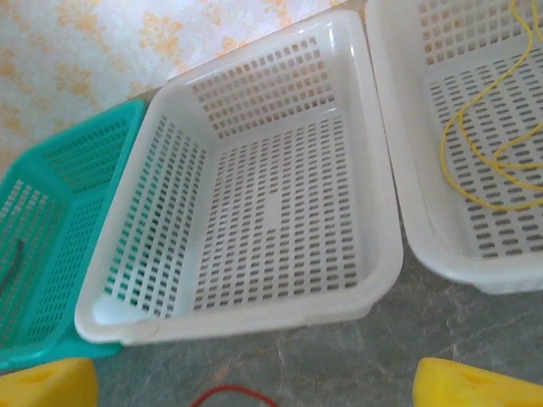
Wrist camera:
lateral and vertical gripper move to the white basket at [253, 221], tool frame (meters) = 0.001 to the left, 0.104 down
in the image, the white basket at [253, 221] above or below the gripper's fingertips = above
